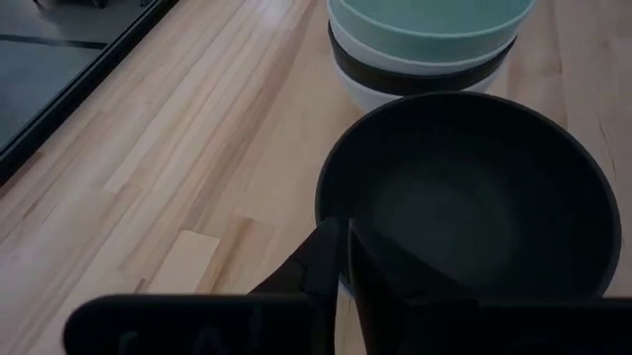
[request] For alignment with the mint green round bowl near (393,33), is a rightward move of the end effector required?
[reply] Yes.
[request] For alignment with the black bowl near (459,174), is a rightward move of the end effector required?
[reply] Yes.
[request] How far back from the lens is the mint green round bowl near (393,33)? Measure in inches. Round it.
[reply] 8 in.
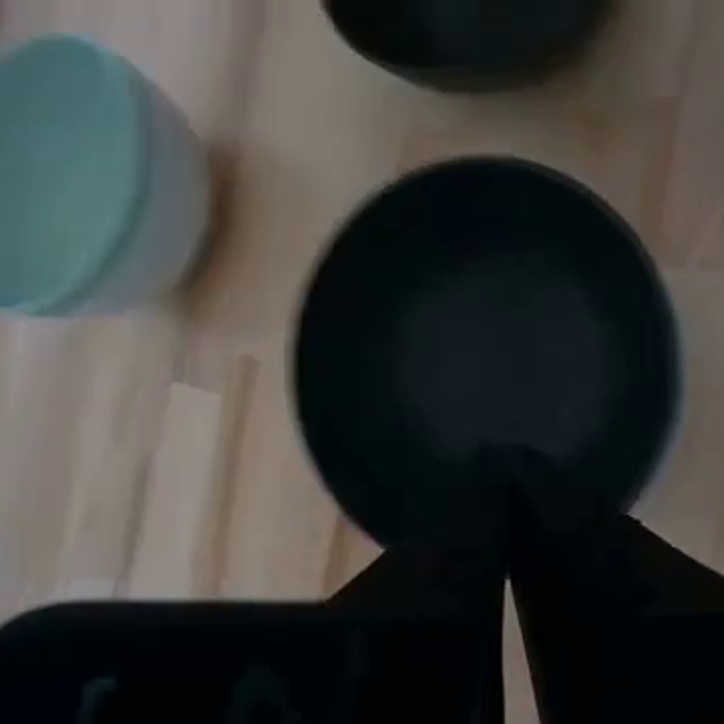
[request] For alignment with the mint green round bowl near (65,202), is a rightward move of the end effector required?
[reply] No.
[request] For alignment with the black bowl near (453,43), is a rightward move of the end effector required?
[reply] No.
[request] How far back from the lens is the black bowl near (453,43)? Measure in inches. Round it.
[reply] 13 in.
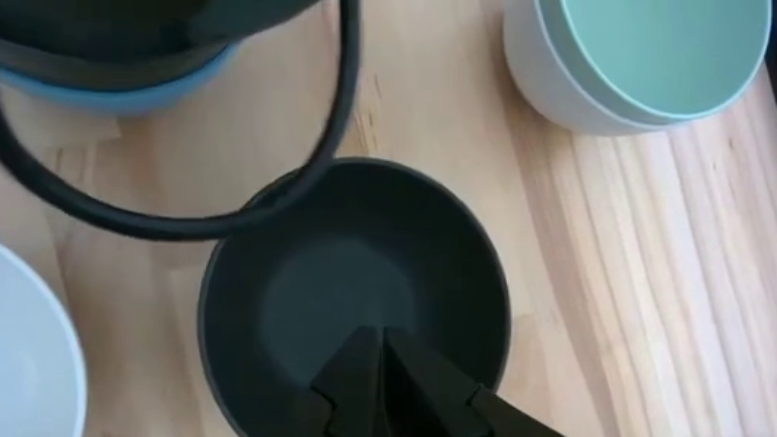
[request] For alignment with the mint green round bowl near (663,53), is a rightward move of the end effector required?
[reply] Yes.
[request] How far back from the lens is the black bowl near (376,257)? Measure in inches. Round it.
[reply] 11 in.
